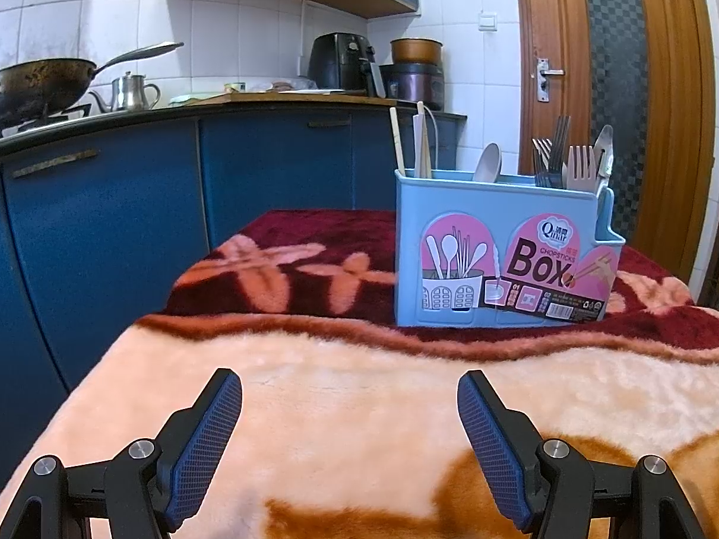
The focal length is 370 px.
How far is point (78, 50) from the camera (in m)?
0.669
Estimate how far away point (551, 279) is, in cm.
24.3
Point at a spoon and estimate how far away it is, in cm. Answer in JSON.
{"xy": [448, 244], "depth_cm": 24.0}
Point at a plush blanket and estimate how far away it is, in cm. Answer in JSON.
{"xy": [349, 518], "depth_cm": 12.6}
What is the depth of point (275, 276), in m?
0.339
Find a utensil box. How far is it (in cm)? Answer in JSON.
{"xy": [544, 266], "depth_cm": 23.9}
